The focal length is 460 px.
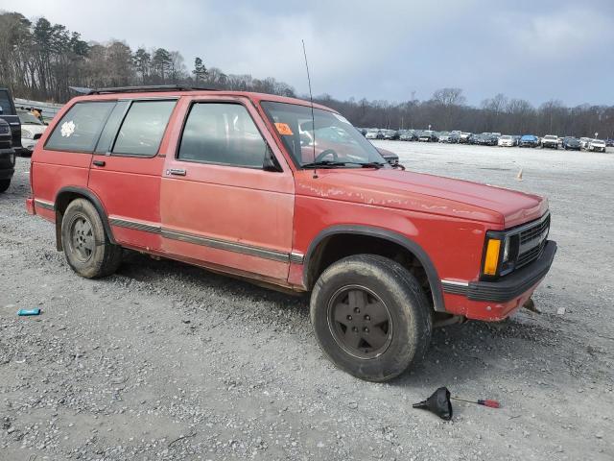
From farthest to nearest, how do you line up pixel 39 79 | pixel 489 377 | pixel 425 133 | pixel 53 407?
pixel 39 79 → pixel 425 133 → pixel 489 377 → pixel 53 407

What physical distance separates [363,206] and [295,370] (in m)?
1.24

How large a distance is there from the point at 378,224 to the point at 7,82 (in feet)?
276

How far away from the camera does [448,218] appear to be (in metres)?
2.79

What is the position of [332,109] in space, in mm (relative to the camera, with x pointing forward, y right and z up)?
(4945, 272, 1298)

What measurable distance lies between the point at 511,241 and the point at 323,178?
130cm

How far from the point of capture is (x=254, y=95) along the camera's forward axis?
3.80 meters

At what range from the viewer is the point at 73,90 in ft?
16.5

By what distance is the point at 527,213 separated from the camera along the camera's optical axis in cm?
306

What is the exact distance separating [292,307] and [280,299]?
22 cm

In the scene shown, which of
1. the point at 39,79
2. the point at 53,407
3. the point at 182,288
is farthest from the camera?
the point at 39,79

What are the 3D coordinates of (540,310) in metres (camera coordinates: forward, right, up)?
(4.42, 2.23, -0.77)

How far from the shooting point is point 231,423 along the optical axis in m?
2.65

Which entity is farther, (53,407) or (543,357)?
(543,357)

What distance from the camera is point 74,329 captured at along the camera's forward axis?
369cm

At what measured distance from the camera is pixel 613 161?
34.3 m

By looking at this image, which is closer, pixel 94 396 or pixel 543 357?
pixel 94 396

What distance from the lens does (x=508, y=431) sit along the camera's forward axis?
2.67m

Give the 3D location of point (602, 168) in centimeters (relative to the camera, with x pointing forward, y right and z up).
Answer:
(2589, 1658, 347)

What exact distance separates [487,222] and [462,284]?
401 millimetres

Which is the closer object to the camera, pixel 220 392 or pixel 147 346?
pixel 220 392

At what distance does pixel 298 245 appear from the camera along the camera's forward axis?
11.0 feet

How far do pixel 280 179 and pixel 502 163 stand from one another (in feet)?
84.3
